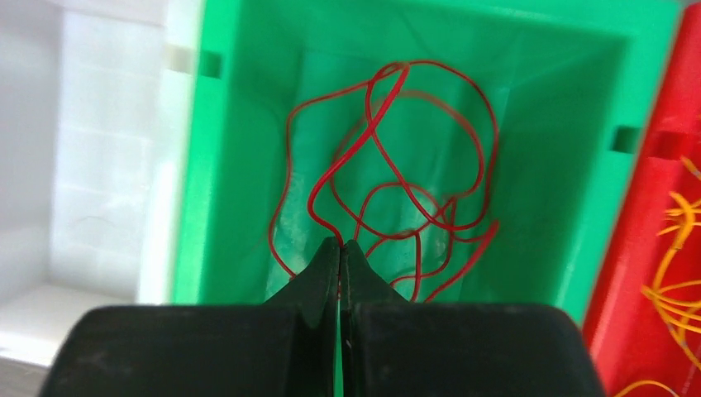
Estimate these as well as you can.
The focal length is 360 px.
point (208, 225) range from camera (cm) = 10.4
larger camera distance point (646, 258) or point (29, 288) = point (29, 288)
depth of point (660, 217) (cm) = 9.4
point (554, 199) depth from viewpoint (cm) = 11.0
